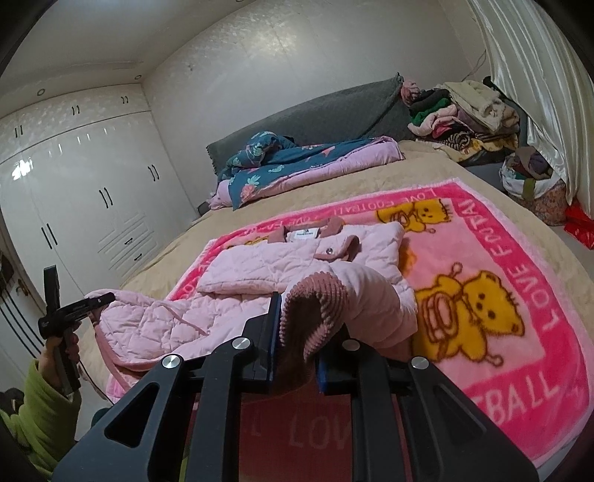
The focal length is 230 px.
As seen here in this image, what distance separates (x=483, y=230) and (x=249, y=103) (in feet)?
8.11

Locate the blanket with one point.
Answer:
(501, 297)

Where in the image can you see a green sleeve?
[49, 407]

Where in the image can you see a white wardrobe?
(73, 193)

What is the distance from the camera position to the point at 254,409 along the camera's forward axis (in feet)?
0.90

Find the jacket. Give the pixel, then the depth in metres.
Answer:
(268,267), 0.495 metres

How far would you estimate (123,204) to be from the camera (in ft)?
6.39

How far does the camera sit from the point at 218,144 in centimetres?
229.0

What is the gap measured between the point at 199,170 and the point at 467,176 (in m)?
2.84

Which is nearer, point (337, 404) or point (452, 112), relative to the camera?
point (337, 404)

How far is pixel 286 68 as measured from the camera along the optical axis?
184.3cm

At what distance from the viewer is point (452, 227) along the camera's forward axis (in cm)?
46.5

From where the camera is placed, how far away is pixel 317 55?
5.602 ft

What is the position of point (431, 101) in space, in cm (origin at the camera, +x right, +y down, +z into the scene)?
(104.1, -108.8, 126.4)

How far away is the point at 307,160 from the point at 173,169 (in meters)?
2.21

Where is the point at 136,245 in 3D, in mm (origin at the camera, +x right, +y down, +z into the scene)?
(-1738, 18, 2045)

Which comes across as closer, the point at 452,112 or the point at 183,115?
the point at 452,112

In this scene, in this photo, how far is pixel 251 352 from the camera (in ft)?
0.24

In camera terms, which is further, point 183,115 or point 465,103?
point 183,115

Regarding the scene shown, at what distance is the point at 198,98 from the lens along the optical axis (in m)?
2.17

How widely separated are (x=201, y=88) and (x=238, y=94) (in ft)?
1.75
